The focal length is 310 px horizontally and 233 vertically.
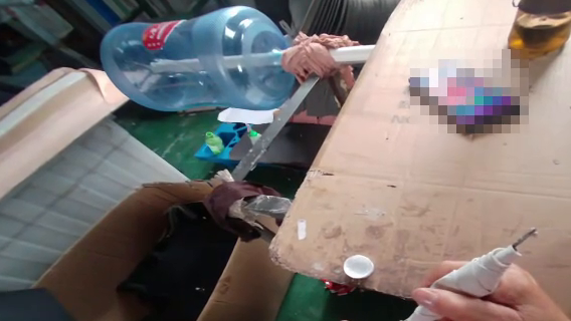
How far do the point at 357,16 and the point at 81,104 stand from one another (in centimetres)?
89.7

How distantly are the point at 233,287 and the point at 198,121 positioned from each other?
152.6 centimetres

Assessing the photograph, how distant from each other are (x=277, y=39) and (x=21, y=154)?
0.82m

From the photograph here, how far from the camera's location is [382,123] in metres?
0.44

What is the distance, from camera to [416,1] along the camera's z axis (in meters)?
0.65

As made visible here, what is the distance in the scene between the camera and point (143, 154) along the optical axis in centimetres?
125.5

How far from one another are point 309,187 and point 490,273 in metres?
0.26

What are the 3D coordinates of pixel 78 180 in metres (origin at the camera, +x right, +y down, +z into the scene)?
(-0.606, 0.097, 1.090)

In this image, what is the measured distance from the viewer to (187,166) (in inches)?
70.16

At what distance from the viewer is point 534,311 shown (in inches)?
6.54

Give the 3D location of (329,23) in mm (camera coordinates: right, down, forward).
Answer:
(122, -453, 883)

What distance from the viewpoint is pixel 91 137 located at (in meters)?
1.10

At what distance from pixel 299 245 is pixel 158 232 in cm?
89.2

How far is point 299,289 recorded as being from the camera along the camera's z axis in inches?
37.34

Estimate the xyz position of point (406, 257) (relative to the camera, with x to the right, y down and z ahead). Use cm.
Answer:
(12.4, 13.2, 29.3)

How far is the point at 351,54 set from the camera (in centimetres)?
65.3

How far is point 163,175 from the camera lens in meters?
1.29
